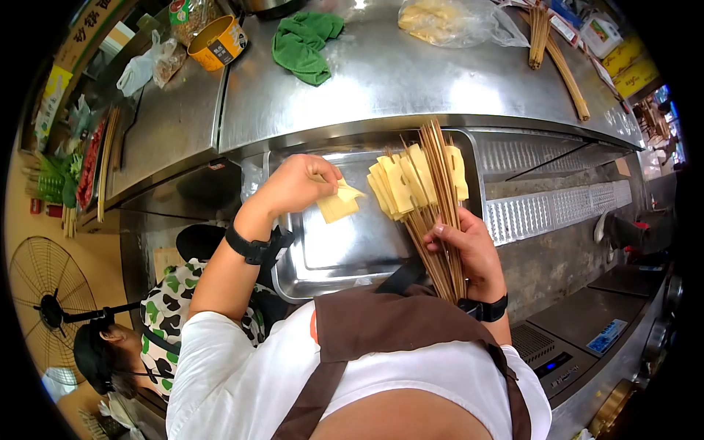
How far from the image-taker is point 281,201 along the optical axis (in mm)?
269

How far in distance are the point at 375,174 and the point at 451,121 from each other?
186 millimetres

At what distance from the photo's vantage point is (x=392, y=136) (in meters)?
0.470

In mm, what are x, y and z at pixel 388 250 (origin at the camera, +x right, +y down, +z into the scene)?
(78, 52, 418)

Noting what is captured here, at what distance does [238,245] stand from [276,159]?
0.183 meters

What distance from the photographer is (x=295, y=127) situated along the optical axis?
1.039ft

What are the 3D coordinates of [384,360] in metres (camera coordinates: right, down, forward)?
(0.033, 0.121, 0.169)

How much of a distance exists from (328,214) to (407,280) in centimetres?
17.7

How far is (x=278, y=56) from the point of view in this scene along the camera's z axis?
298 mm

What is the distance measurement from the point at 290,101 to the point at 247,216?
0.200 m

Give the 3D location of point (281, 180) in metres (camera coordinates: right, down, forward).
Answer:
(-0.084, -0.053, 0.273)

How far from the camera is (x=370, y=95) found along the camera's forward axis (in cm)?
30.6

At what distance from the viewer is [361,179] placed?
0.409m

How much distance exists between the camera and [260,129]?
320 mm

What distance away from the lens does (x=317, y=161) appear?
297mm

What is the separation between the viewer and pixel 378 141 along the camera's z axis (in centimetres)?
46.3

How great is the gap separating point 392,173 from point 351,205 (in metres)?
0.099

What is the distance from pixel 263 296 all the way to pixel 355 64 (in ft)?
2.155
